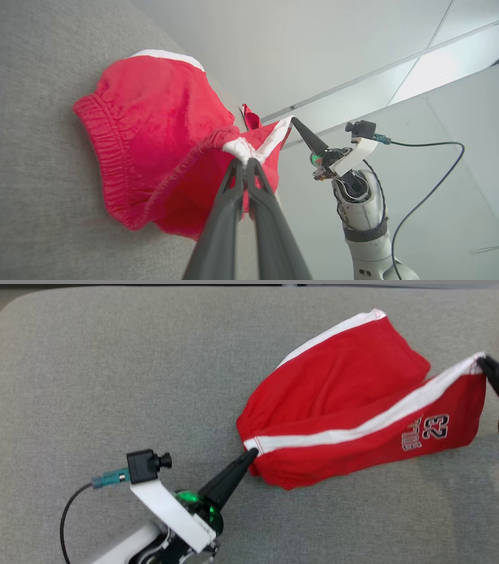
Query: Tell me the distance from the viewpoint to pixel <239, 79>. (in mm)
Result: 922
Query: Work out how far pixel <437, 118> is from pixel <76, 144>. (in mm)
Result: 1363
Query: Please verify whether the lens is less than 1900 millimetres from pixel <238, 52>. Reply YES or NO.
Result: YES
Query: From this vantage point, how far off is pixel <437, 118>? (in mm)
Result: 957
